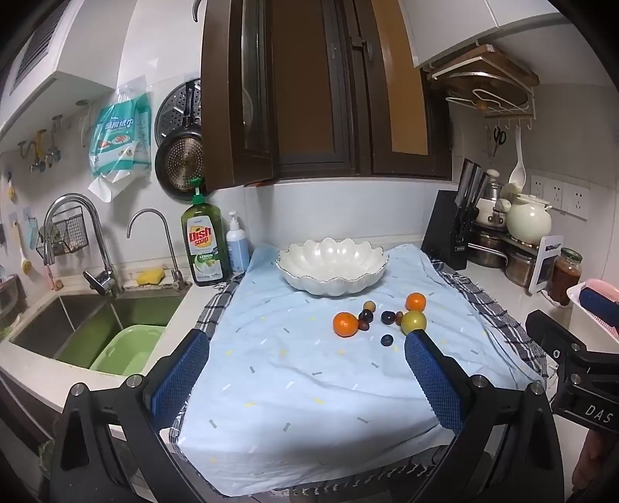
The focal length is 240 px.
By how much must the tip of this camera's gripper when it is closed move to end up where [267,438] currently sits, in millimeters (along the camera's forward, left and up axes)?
(96, 47, -177)

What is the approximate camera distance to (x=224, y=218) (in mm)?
673

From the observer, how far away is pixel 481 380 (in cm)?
6.1

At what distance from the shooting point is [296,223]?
0.710 metres

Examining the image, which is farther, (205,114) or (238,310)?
(238,310)

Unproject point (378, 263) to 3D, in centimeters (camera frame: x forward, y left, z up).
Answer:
(59.0, -18.4, -0.1)

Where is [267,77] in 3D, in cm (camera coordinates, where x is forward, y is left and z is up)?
(52.5, 11.2, 53.5)

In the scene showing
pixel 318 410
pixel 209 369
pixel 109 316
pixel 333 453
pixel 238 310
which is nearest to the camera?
pixel 333 453

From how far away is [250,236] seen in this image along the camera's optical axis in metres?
0.706

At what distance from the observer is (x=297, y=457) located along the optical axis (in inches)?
8.03

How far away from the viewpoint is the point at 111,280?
58.4 centimetres

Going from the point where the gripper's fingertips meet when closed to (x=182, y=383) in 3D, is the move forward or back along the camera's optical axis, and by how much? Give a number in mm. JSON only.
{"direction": "back", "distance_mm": 54}

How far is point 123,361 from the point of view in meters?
0.551

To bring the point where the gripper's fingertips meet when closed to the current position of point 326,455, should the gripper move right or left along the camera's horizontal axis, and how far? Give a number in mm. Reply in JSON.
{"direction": "right", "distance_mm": 23}

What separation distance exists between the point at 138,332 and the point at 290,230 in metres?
0.604

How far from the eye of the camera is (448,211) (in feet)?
1.891

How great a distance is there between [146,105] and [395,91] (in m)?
0.826

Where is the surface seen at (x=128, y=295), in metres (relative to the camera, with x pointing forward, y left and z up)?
(0.616, 0.584, -0.107)

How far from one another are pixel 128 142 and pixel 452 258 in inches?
39.66

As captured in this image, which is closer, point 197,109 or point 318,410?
point 318,410

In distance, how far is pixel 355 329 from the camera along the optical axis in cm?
40.3

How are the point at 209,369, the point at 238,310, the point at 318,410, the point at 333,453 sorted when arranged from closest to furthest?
the point at 333,453
the point at 318,410
the point at 209,369
the point at 238,310

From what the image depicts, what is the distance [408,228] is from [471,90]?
52.1 cm

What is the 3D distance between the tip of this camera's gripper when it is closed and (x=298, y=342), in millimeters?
288

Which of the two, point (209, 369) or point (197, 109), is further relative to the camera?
point (197, 109)

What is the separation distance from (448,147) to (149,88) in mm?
1078

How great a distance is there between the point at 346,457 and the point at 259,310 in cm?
34.9
